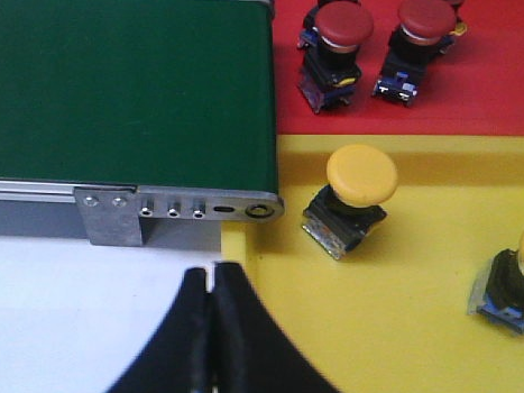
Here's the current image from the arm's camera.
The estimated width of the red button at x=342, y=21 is 0.036 m.
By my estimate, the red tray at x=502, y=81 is 0.436 m from the camera.
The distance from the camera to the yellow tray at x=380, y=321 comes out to 0.327 m.
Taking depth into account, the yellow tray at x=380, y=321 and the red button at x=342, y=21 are 0.187 m apart.
